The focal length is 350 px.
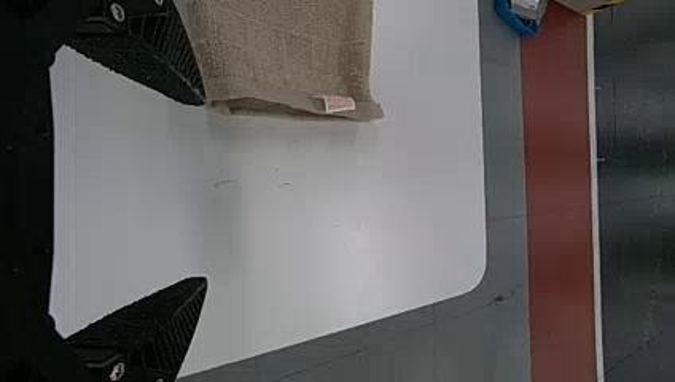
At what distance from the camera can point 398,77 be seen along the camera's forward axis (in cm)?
36.3

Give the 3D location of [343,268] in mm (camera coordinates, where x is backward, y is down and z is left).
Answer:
(-322, 73, 0)

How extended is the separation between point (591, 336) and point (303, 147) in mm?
2893

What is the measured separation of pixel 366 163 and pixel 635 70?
146.71 inches

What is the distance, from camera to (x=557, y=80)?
2187mm

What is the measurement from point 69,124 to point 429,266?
340 millimetres

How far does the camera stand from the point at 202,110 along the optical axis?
0.258m

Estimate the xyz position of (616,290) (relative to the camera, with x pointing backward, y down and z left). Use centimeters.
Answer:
(-261.4, 77.2, -209.4)

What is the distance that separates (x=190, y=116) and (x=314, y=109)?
96 mm

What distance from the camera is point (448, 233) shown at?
1.310ft

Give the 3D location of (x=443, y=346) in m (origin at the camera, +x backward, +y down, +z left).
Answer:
(-1.559, 0.711, -0.456)

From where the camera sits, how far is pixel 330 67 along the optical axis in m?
0.310

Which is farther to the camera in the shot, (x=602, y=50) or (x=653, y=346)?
(x=653, y=346)

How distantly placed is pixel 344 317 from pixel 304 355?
992mm

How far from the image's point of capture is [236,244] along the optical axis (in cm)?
27.0

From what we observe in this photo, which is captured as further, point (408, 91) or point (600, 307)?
point (600, 307)

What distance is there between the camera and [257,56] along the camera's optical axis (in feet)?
0.860

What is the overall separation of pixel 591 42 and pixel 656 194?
1.698 meters

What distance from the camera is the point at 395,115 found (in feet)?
1.182

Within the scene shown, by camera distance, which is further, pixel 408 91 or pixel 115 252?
pixel 408 91

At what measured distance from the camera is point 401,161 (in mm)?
364

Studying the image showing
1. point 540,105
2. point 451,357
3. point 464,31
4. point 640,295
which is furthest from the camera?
point 640,295

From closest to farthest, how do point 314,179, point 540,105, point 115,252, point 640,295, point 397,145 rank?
1. point 115,252
2. point 314,179
3. point 397,145
4. point 540,105
5. point 640,295
